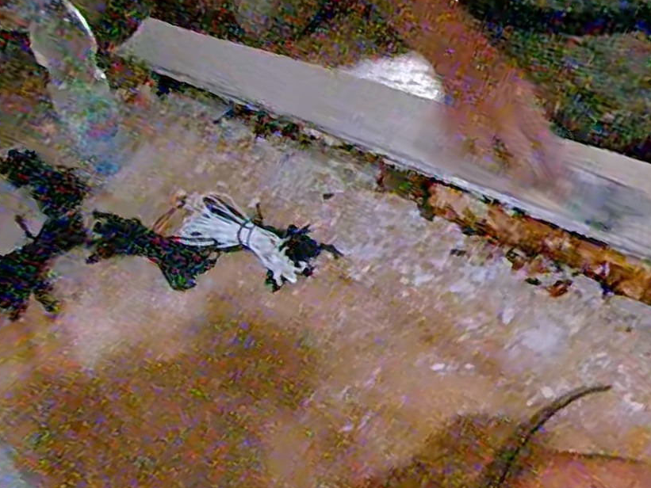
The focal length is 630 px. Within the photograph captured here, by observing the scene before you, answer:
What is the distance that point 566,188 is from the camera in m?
0.58

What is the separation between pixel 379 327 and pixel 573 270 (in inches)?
7.30

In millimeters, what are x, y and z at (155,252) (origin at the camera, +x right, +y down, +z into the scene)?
(-167, 8, 613)

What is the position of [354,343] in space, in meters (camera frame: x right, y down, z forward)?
(0.024, 0.084, 0.534)

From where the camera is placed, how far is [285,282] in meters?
0.58

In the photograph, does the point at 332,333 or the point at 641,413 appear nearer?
the point at 641,413

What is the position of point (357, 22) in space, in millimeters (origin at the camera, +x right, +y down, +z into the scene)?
(29, -204, 586)

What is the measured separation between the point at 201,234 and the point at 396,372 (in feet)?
0.78

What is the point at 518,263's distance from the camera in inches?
23.52

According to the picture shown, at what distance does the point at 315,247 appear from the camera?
0.62 m

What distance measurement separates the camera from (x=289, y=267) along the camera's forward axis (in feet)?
1.93

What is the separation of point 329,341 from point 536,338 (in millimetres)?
173

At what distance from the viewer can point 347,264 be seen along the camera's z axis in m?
0.61

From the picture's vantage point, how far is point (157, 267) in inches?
24.05

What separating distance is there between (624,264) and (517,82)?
187 millimetres

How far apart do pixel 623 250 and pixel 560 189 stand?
0.08m

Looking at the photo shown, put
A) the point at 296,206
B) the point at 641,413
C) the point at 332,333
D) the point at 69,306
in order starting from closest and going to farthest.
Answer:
the point at 641,413 < the point at 332,333 < the point at 69,306 < the point at 296,206

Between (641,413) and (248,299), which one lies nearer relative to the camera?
(641,413)

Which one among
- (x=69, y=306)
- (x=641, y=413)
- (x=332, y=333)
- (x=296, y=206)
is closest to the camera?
(x=641, y=413)

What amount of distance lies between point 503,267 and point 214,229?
0.28 metres

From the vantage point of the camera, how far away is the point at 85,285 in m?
0.60

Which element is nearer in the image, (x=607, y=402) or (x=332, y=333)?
(x=607, y=402)

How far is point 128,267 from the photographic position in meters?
0.61
